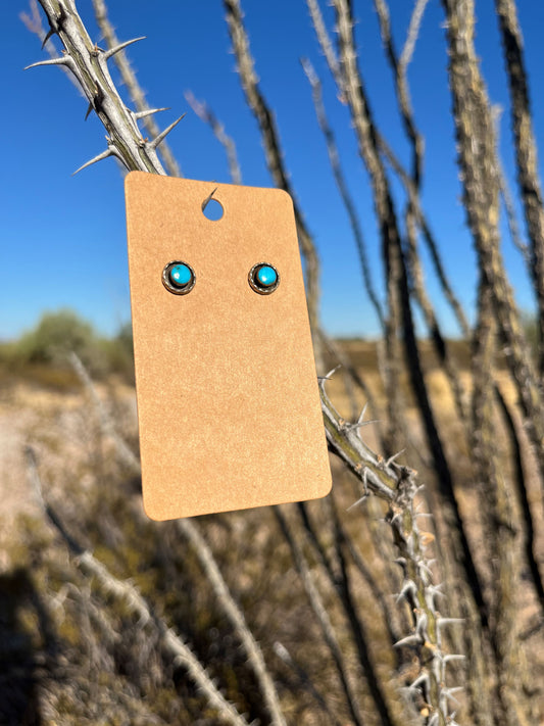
length (the thorn at pixel [51, 62]) ... 1.3 centimeters
true length of the earring display card at pixel [220, 349] ... 9.2 centimeters
the earring display card at pixel [220, 349] width, estimated ... 4.9 centimeters
the earring display card at pixel [220, 349] distance to camera ... 22.9 centimeters
real distance the thorn at pixel [51, 62] to the earring display card at pixel [220, 349] ... 9.0 centimeters
the thorn at pixel [51, 62] distance from lens ... 22.0 centimeters
